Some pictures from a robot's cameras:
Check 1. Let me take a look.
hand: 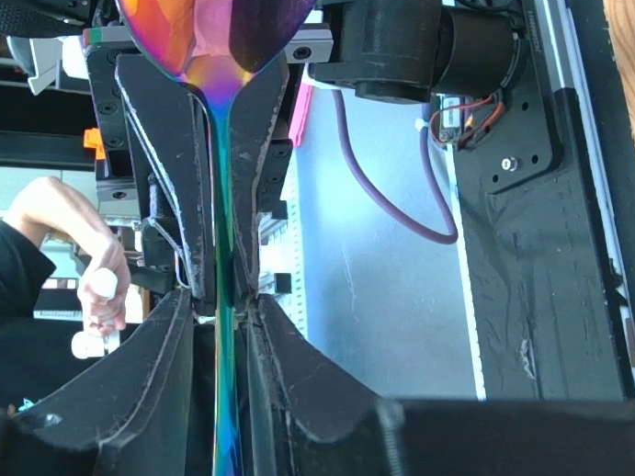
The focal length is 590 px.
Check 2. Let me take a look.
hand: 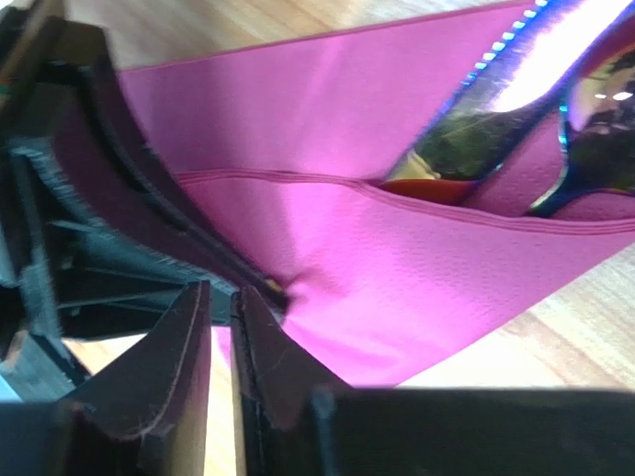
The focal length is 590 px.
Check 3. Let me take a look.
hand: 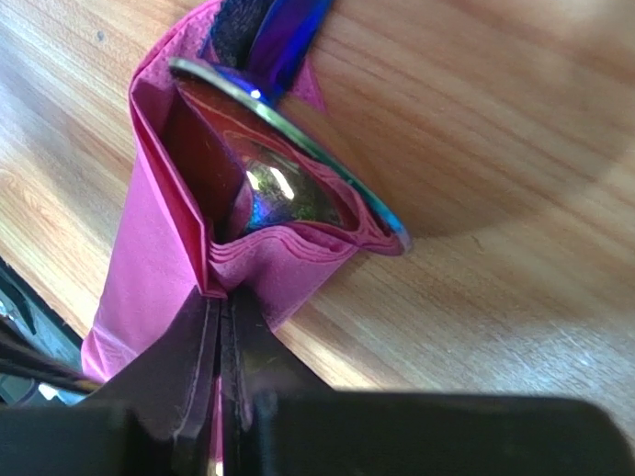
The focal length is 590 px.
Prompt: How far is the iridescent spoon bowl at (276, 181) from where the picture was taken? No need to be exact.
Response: Its depth is about 101 mm.

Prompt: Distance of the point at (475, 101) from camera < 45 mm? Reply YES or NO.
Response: NO.

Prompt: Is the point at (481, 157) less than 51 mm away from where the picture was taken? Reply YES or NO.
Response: NO.

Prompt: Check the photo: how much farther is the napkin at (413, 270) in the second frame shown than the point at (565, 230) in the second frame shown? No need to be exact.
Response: 35 mm more distance.

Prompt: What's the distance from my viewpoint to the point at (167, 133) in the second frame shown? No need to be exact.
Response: Close to 221 mm.

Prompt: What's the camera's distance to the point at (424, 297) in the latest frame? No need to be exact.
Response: Its depth is about 105 mm.

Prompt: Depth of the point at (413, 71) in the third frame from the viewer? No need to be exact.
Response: Looks like 76 mm.

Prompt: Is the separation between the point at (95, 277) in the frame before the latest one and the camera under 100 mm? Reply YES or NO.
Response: NO.

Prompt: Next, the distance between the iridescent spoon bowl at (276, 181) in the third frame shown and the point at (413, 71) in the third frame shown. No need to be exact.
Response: Looks like 33 mm.

